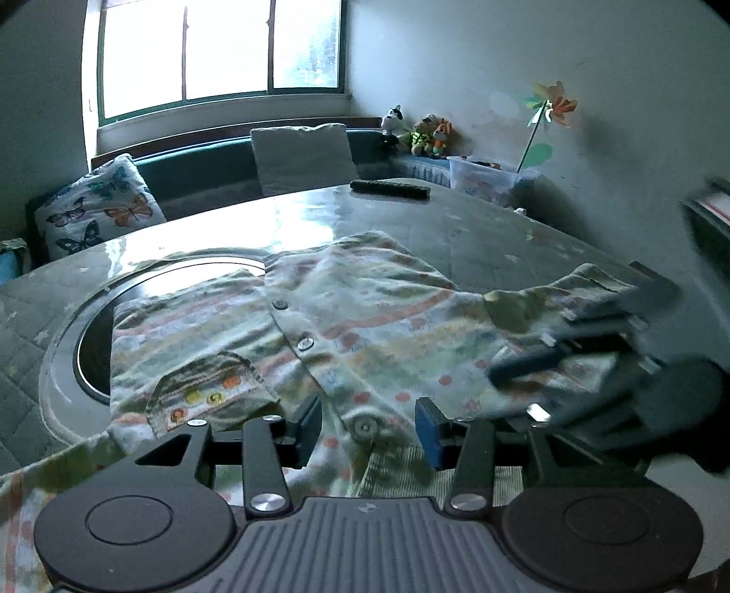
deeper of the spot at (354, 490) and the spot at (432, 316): the spot at (432, 316)
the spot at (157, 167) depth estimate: 58.7 in
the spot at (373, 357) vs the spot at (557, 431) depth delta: 6.2 in
